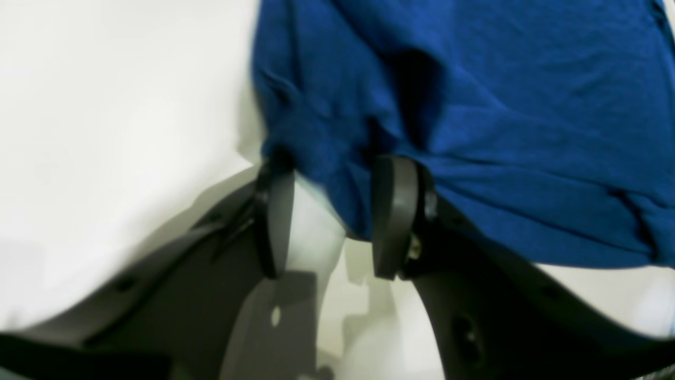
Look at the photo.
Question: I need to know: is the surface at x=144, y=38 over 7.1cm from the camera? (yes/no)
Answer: Yes

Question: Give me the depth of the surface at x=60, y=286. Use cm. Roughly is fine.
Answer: Approximately 9cm

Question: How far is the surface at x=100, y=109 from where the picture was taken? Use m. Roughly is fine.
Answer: Approximately 0.09m

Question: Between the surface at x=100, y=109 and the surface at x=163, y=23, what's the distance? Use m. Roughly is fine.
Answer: Approximately 0.04m

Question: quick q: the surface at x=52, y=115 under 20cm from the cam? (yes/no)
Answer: Yes

